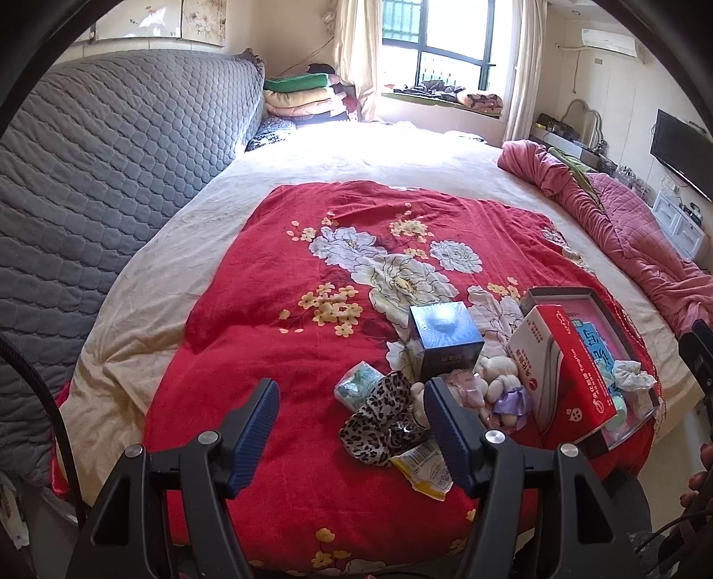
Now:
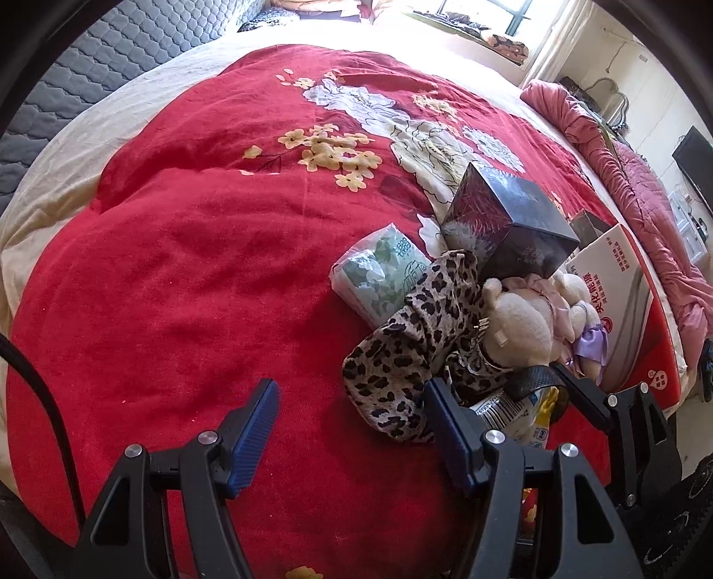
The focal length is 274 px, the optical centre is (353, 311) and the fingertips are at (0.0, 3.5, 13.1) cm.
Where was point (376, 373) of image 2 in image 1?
[354, 434]
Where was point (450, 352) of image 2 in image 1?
[393, 422]
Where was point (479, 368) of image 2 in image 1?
[411, 429]
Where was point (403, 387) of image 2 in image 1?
[368, 439]
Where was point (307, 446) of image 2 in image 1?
[326, 468]
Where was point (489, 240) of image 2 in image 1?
[421, 356]
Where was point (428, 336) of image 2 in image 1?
[375, 415]
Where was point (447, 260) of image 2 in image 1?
[385, 379]
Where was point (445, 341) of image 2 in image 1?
[387, 417]
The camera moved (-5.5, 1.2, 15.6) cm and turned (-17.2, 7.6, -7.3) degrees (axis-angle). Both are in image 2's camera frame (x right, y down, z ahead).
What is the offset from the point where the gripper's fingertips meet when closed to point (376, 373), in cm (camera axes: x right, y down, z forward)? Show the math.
Match in image 1: (354, 434)
Lens distortion: small
Corrected for the turn = (354, 434) rotated by (17.2, -7.6, 7.3) degrees = (309, 342)
Shift in x = 309 − 376 = -67 px
Pixels from centre = 309 − 353 = -44 px
Depth = (focal length × move right − pixels from centre × move ahead) / shift = (274 × (-5.5) − (-44) × 15.6) / (-67) = (-1507 − (-686.4)) / (-67) = -820.6 / (-67) = 12.2 cm
Right of the camera = (x − centre x) × depth / focal length = (376 − 353) × 12.2 / 274 = 1.0 cm
Down from the camera = (y − centre y) × depth / focal length = (373 − 311) × 12.2 / 274 = 2.8 cm
Offset = (right, down, depth) − fingertips = (1.0, 2.8, 12.2) − (0.0, 3.5, 13.1) = (1.0, -0.7, -0.9) cm
Between the fingers? yes
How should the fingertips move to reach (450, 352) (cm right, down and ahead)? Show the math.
Match in image 1: (393, 422)
Lens distortion: small
Corrected for the turn = (393, 422) rotated by (17.2, -7.6, 7.3) degrees = (346, 335)
Shift in x = 346 − 450 = -104 px
Pixels from centre = 346 − 353 = -7 px
Depth = (focal length × move right − pixels from centre × move ahead) / shift = (274 × (-5.5) − (-7) × 15.6) / (-104) = (-1507 − (-109.2)) / (-104) = -1397.8 / (-104) = 13.4 cm
Right of the camera ≈ 5.0 cm
Down from the camera ≈ 2.2 cm
Offset = (right, down, depth) − fingertips = (5.0, 2.2, 13.4) − (0.0, 3.5, 13.1) = (5.0, -1.3, 0.3) cm
Between the fingers? no
